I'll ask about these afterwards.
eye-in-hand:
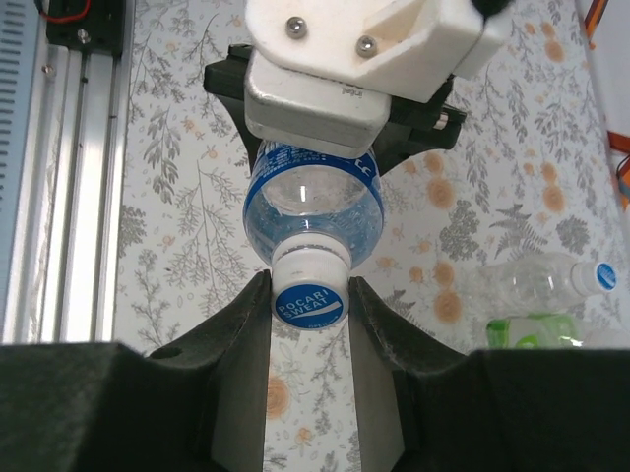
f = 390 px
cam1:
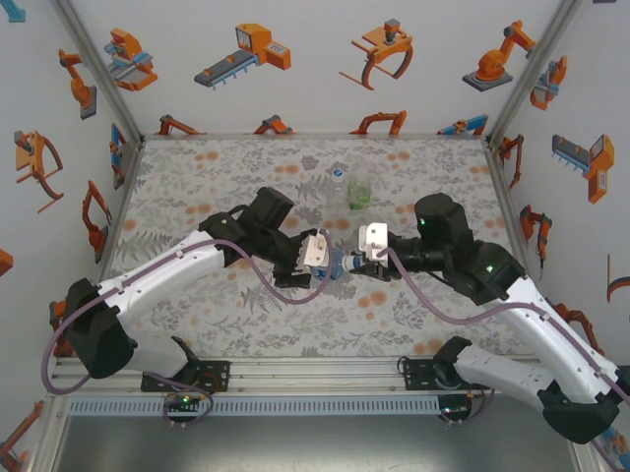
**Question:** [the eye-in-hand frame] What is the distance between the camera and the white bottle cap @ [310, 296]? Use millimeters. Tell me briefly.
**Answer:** Close to 139 millimeters.

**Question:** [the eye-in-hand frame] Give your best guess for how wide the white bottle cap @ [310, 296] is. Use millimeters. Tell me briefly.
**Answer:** Around 28 millimeters across.

